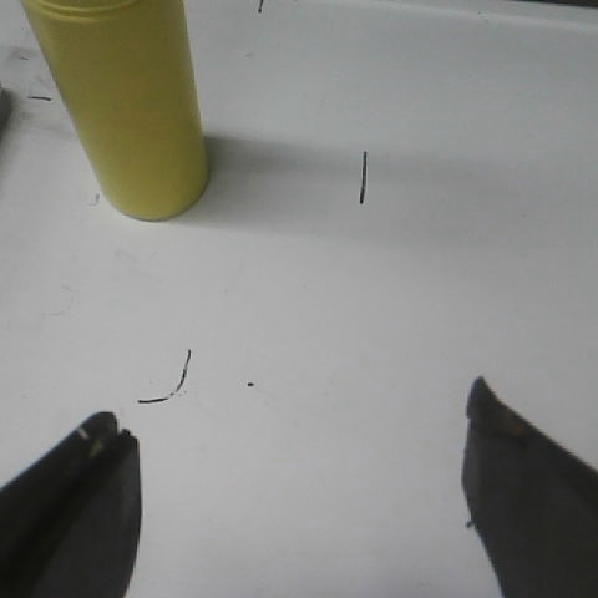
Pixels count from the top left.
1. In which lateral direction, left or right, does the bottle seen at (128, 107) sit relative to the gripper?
left
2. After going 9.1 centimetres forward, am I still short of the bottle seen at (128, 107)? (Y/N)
Y.
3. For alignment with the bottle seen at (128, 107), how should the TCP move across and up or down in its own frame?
7.3 centimetres to the left / 4.9 centimetres up.
